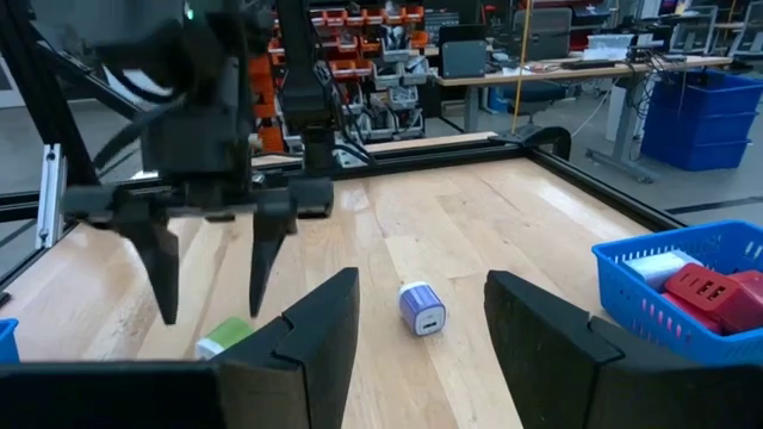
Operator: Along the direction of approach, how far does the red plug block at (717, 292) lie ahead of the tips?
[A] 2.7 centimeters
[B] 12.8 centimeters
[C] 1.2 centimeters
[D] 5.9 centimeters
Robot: [B]
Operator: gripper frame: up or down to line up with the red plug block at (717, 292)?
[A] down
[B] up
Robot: [A]
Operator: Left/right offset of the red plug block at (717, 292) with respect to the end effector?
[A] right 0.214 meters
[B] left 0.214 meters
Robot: [A]
